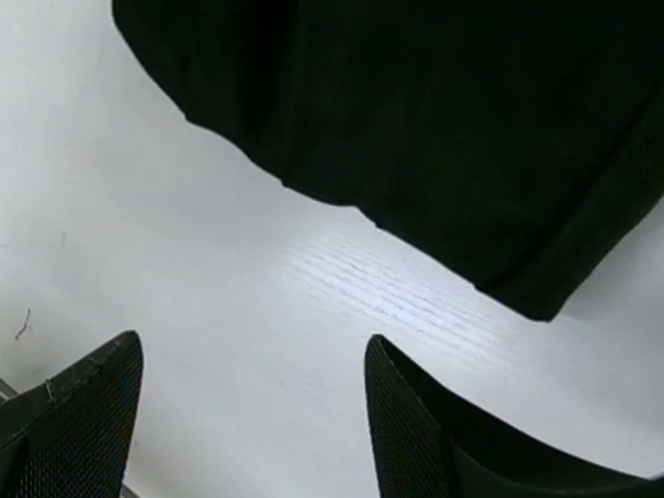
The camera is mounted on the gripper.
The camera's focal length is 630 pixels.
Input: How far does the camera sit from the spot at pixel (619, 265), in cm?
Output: Roughly 26.2 cm.
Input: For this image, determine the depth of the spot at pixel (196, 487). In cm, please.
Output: Roughly 42.4 cm.
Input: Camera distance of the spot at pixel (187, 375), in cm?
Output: Roughly 40.5 cm.
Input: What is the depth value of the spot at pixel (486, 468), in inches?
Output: Roughly 2.9 in.
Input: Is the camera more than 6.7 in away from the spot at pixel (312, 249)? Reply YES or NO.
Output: YES.
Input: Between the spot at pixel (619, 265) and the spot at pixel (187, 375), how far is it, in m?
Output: Roughly 0.265 m.
